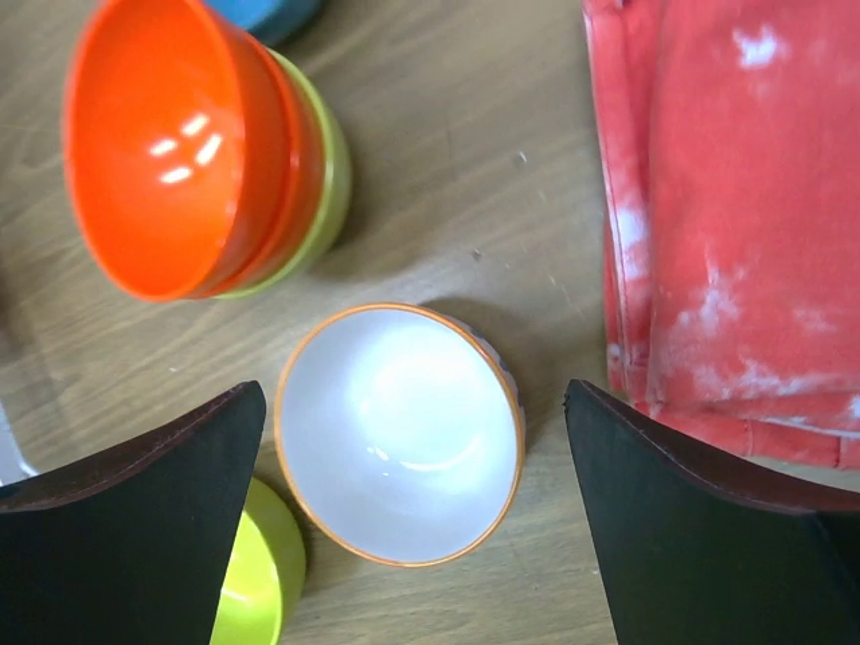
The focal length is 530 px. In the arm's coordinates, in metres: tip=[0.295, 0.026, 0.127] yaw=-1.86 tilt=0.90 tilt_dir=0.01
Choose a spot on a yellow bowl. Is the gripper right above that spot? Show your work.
Yellow bowl: pixel (276, 581)
Going straight down, the gripper lands at: (500, 359)
Offset right in the image ≈ -0.096 m
Offset up in the image ≈ -0.103 m
Image right, in the arm's axes = (cos(yaw), sin(yaw)) = (cos(-1.86), sin(-1.86)) = (-0.285, -0.958)
Image up, in the arm's axes = (-sin(yaw), cos(yaw)) = (0.958, -0.285)
Move = offset right × image right + offset up × image up = -0.096 × (-0.285, -0.958) + (-0.103) × (0.958, -0.285) = (-0.071, 0.121) m
Target = tip + move = (0.295, 0.026) + (-0.071, 0.121) = (0.224, 0.147) m
Distance to move = √((-0.071)² + 0.121²) = 0.140 m
Lined up (within 0.02 m)? 0.140 ≥ 0.02, so no
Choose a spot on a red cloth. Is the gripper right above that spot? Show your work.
Red cloth: pixel (727, 100)
Going straight down, the gripper lands at: (500, 359)
Offset right in the image ≈ 0.089 m
Offset up in the image ≈ 0.090 m
Image right, in the arm's axes = (cos(yaw), sin(yaw)) = (cos(-1.86), sin(-1.86)) = (-0.285, -0.958)
Image up, in the arm's axes = (-sin(yaw), cos(yaw)) = (0.958, -0.285)
Move = offset right × image right + offset up × image up = 0.089 × (-0.285, -0.958) + 0.090 × (0.958, -0.285) = (0.061, -0.111) m
Target = tip + move = (0.295, 0.026) + (0.061, -0.111) = (0.356, -0.085) m
Distance to move = √(0.061² + (-0.111)²) = 0.127 m
Lined up (within 0.02 m)? 0.127 ≥ 0.02, so no
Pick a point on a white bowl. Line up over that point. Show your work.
White bowl: pixel (398, 413)
Going straight down, the gripper lands at: (500, 359)
Offset right in the image ≈ -0.050 m
Offset up in the image ≈ -0.027 m
Image right, in the arm's axes = (cos(yaw), sin(yaw)) = (cos(-1.86), sin(-1.86)) = (-0.285, -0.958)
Image up, in the arm's axes = (-sin(yaw), cos(yaw)) = (0.958, -0.285)
Move = offset right × image right + offset up × image up = -0.050 × (-0.285, -0.958) + (-0.027) × (0.958, -0.285) = (-0.012, 0.056) m
Target = tip + move = (0.295, 0.026) + (-0.012, 0.056) = (0.283, 0.082) m
Distance to move = √((-0.012)² + 0.056²) = 0.057 m
Lined up before moving (within 0.02 m)? 0.057 ≥ 0.02, so no
